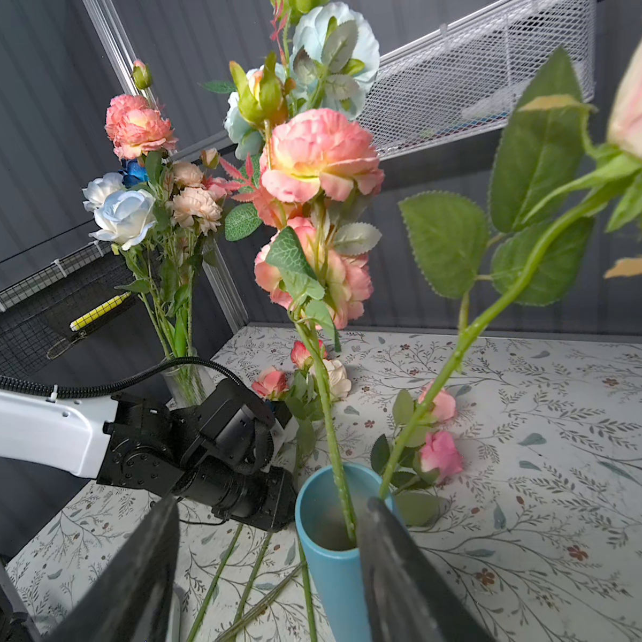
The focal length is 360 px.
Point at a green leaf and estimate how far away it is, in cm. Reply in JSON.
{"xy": [447, 228], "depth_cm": 14.0}
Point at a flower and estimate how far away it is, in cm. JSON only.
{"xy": [123, 217], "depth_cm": 41.7}
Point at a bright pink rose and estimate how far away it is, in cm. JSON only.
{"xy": [319, 154], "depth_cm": 19.1}
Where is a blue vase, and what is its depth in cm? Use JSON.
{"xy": [333, 560], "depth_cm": 23.0}
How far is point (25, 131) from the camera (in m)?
0.705
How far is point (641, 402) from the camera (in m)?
0.455
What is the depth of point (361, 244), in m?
0.213
